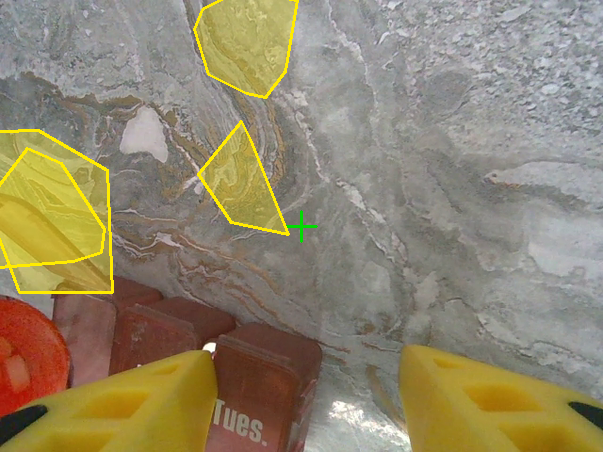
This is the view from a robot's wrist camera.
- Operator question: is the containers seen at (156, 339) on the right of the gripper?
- No
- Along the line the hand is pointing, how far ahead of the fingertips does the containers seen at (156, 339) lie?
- The containers seen at (156, 339) is 1.0 cm ahead.
